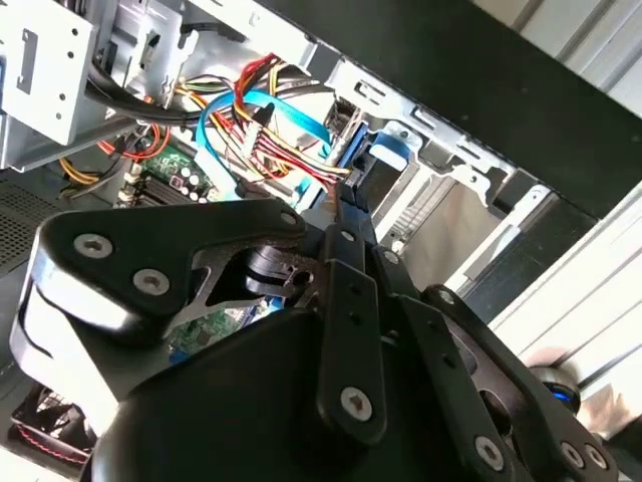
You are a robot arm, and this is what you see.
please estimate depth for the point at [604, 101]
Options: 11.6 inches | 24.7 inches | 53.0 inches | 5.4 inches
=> 5.4 inches
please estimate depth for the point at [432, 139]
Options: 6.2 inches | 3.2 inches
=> 6.2 inches
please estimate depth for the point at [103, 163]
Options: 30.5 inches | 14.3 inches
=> 14.3 inches
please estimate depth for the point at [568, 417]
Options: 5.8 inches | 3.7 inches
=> 3.7 inches
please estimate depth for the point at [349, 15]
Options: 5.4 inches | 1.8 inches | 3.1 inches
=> 5.4 inches
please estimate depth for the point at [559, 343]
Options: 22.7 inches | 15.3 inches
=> 15.3 inches
